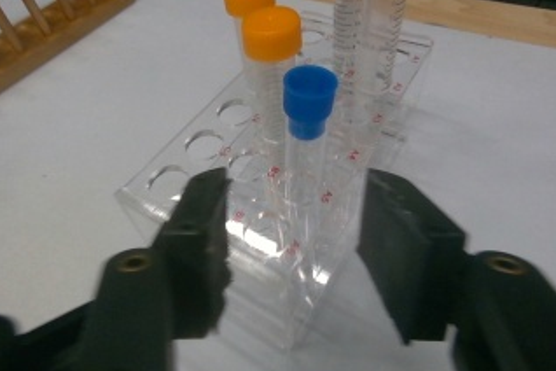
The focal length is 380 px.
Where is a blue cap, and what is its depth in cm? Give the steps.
Pixel: (312, 81)
Opposite edges: (310, 65), (310, 139)
Apparent size = 139 - 65 = 74 px
Real size ~ 2.3 cm
Depth = focal length * real size / apparent size = 380 * 2.3 / 74 = 11.8 cm
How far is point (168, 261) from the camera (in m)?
0.073
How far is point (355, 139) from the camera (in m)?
0.161
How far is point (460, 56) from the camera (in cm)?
29.8
